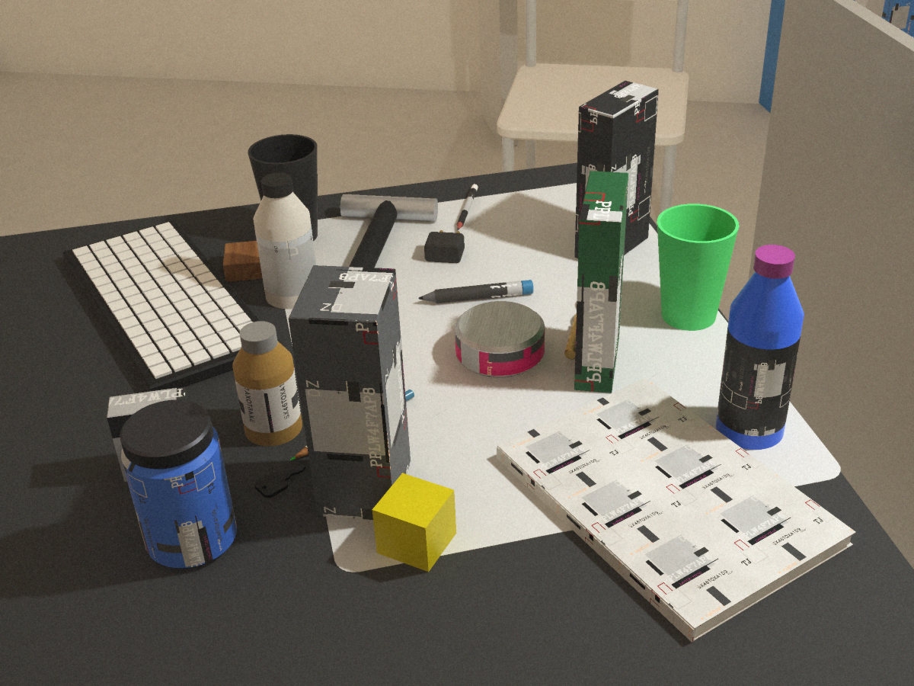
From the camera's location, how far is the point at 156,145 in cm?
370.8

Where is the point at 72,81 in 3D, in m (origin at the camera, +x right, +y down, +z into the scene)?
(-1.449, -0.983, 4.209)

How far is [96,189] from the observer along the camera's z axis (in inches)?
136.20

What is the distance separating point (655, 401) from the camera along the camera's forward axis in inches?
38.54

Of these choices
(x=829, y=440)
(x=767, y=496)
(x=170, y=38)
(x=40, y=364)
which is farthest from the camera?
(x=170, y=38)

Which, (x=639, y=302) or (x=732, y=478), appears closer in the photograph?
(x=732, y=478)

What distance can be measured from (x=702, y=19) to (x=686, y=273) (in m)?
2.89

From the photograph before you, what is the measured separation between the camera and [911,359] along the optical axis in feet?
3.92

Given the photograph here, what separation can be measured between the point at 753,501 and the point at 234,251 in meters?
0.62

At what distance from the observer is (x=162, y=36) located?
4.11 metres

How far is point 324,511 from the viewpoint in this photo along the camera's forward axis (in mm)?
891

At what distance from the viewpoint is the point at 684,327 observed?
1089mm

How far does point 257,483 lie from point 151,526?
0.12 metres

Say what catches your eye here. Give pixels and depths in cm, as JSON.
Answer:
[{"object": "can", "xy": [500, 338], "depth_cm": 102.9}, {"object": "box", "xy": [600, 280], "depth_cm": 94.7}]

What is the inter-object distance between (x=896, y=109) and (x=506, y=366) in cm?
50.1

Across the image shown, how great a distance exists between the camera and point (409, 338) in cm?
109.7

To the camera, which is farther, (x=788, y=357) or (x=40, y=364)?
(x=40, y=364)

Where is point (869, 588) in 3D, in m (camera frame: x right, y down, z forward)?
(0.300, 0.179, 0.813)
